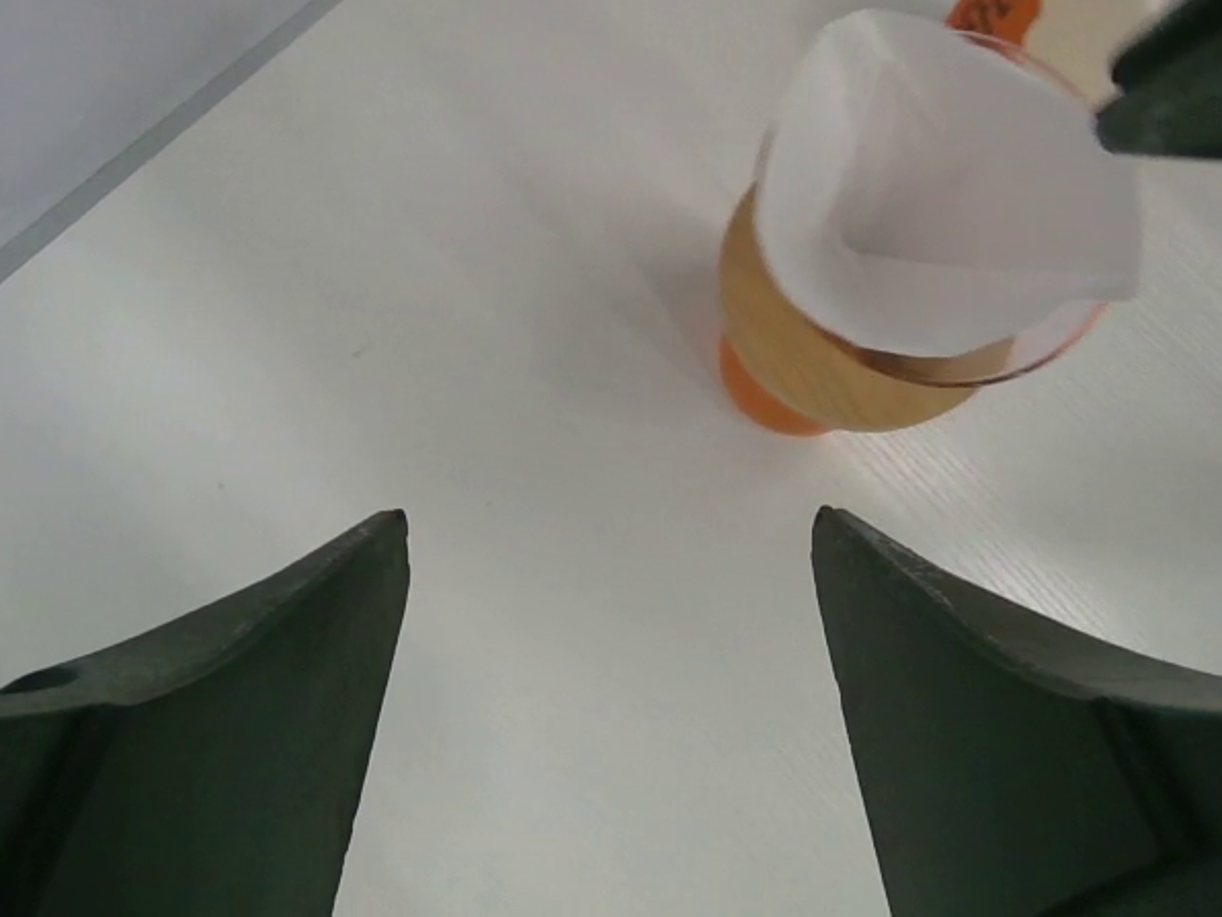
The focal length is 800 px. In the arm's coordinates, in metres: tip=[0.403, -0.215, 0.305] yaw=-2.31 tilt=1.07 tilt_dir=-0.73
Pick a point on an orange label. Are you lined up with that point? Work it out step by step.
Orange label: pixel (1001, 3)
Spot straight below the gripper: (624, 562)
Gap right in the picture ≈ 0.183 m
Gap up in the picture ≈ 0.262 m
Picture right, in the arm's axes = (cos(yaw), sin(yaw)) = (cos(-2.31), sin(-2.31)) = (-0.674, -0.739)
Picture up, in the arm's axes = (-sin(yaw), cos(yaw)) = (0.739, -0.674)
Move = gap right * picture right + gap up * picture up = 0.183 * (-0.674, -0.739) + 0.262 * (0.739, -0.674) = (0.070, -0.312) m
Goal = tip + move = (0.403, -0.215) + (0.070, -0.312) = (0.473, -0.527) m
Length of the move = sqrt(0.070^2 + (-0.312)^2) = 0.320 m
Lined up (within 0.02 m)? 0.320 >= 0.02, so no
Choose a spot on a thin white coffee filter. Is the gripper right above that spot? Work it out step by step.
Thin white coffee filter: pixel (946, 204)
Spot straight below the gripper: (624, 562)
Gap right in the picture ≈ 0.117 m
Gap up in the picture ≈ 0.121 m
Picture right, in the arm's axes = (cos(yaw), sin(yaw)) = (cos(-2.31), sin(-2.31)) = (-0.674, -0.739)
Picture up, in the arm's axes = (-sin(yaw), cos(yaw)) = (0.739, -0.674)
Move = gap right * picture right + gap up * picture up = 0.117 * (-0.674, -0.739) + 0.121 * (0.739, -0.674) = (0.011, -0.168) m
Goal = tip + move = (0.403, -0.215) + (0.011, -0.168) = (0.414, -0.383) m
Length of the move = sqrt(0.011^2 + (-0.168)^2) = 0.168 m
Lined up (within 0.02 m)? 0.168 >= 0.02, so no
